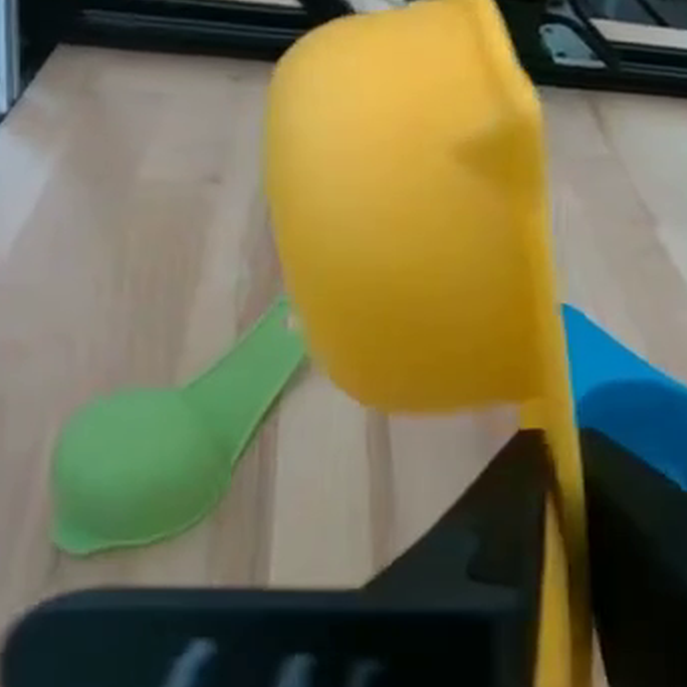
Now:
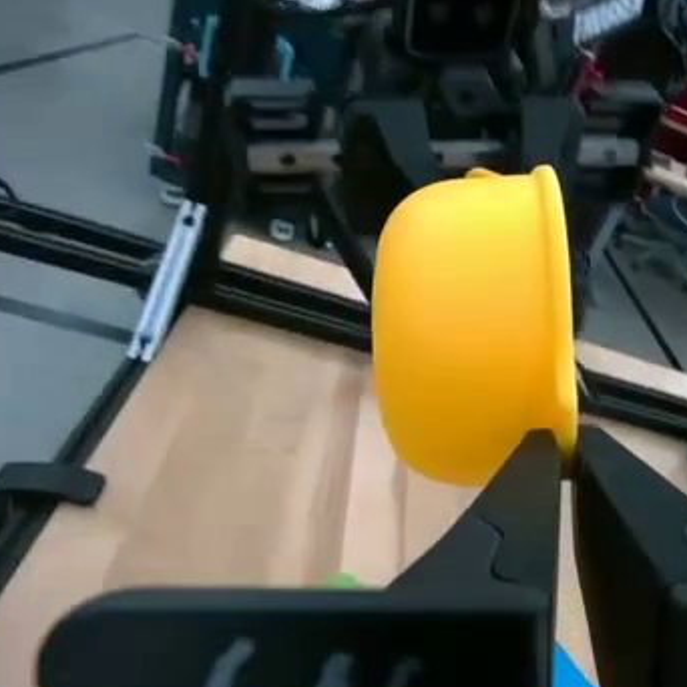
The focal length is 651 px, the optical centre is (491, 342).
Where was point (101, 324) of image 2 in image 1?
hidden
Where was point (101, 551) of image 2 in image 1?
out of view
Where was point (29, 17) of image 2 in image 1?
out of view
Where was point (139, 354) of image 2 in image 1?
out of view
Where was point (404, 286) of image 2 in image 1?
moved
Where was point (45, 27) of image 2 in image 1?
out of view
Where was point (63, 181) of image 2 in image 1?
hidden
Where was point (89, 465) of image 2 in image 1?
out of view
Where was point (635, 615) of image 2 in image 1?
on the gripper
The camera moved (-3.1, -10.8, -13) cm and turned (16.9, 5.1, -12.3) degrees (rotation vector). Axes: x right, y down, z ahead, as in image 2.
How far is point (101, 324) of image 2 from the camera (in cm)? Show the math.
Same point in image 1: hidden, so can't triangulate
Estimated depth ≈ 180.9 cm
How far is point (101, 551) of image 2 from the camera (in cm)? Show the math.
Same point in image 1: out of view, so can't triangulate
Estimated depth ≈ 39.1 cm
